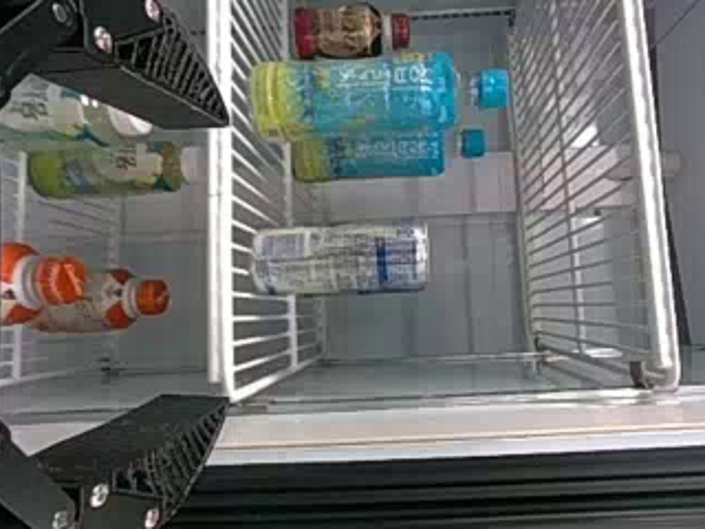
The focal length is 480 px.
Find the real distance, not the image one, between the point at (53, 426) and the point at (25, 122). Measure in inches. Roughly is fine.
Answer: 9 inches
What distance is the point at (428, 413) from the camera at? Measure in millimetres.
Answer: 307 millimetres
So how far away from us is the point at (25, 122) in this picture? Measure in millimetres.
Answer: 405 millimetres
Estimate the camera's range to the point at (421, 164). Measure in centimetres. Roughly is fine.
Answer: 49 centimetres
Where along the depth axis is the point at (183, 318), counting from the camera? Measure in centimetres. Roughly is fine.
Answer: 67 centimetres
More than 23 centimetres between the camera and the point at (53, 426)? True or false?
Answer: true
